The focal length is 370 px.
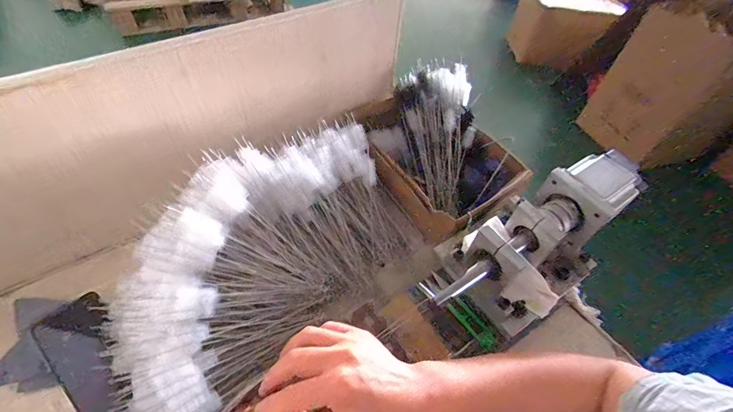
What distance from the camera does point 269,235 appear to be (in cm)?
47.7

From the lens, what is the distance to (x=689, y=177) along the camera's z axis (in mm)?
468

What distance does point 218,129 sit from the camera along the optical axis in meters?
0.531

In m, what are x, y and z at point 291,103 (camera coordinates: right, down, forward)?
(-0.119, -0.163, 0.588)

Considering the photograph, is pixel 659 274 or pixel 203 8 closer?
pixel 659 274

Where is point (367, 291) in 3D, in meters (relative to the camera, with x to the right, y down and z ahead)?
(0.001, 0.125, 0.540)

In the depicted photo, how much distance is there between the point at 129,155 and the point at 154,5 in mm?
2366

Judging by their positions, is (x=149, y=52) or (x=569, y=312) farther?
(x=569, y=312)

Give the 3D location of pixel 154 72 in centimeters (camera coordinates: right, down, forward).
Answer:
(-25.5, -16.1, 44.4)

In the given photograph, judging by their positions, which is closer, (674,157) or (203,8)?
(674,157)

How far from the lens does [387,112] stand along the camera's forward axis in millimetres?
675

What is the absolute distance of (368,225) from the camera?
56.2 cm

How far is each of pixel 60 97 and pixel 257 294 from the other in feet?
1.006

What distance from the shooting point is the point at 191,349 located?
0.391 m

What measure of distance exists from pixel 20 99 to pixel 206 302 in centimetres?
28.5

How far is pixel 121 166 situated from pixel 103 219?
0.087 m

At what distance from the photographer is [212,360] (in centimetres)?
40.6

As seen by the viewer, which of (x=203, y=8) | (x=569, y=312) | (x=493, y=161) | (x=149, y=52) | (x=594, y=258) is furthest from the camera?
(x=203, y=8)

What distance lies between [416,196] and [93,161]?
1.424 ft

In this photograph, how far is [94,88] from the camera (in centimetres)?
41.6

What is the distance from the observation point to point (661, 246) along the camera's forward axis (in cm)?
43.2

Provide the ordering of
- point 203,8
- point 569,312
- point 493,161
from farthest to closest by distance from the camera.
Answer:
point 203,8, point 493,161, point 569,312

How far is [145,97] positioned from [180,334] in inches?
11.28
